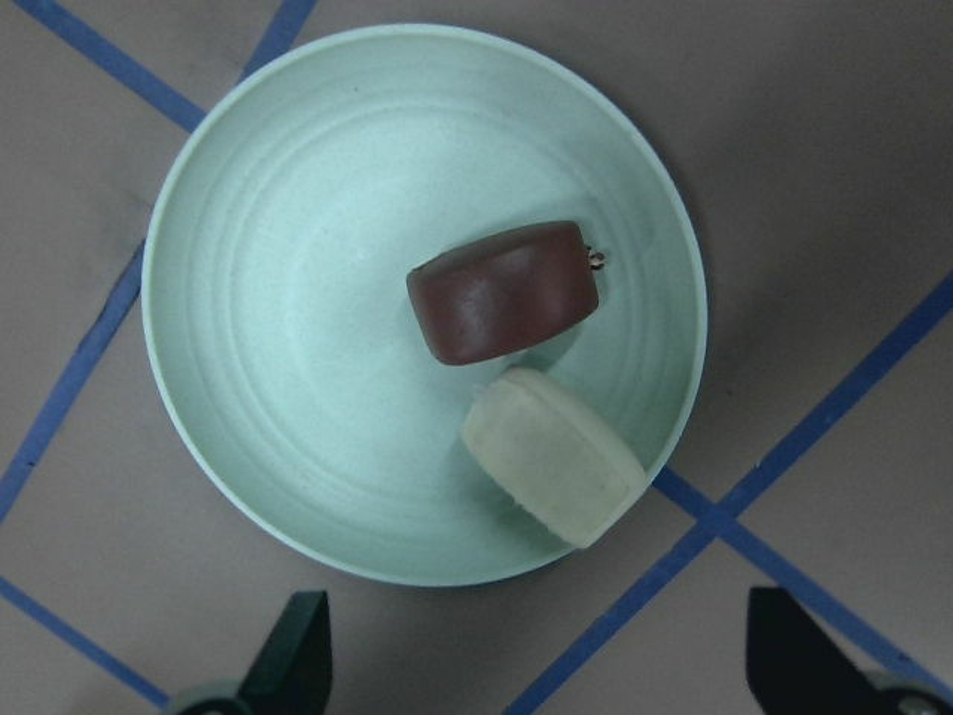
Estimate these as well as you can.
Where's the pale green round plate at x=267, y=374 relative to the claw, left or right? Left.
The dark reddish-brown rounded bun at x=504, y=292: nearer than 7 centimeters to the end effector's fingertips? Nope.
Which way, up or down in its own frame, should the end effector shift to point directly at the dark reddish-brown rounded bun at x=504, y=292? Up.
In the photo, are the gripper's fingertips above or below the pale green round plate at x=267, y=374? Below.
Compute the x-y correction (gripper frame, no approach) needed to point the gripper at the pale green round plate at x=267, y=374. Left by 95 millimeters, up by 40 millimeters.
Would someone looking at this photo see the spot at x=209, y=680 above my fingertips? Nope.
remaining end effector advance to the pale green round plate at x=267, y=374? 112 millimeters.
